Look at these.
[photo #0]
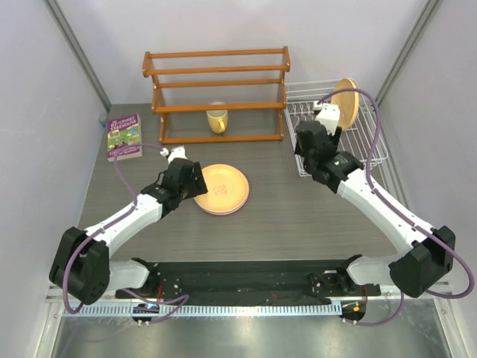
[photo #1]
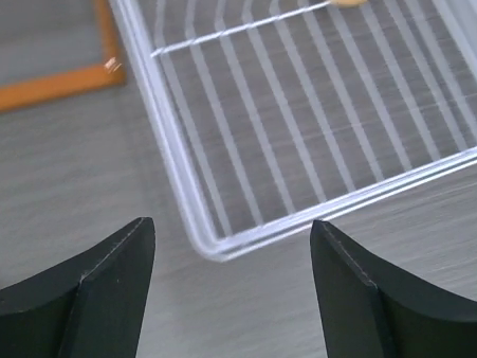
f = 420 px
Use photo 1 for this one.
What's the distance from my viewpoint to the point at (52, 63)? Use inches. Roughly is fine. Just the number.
16
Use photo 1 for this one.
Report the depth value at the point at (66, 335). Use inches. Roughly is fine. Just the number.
3
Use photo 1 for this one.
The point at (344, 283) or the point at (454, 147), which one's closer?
point at (344, 283)
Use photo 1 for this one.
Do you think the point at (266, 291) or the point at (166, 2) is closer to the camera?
point at (266, 291)
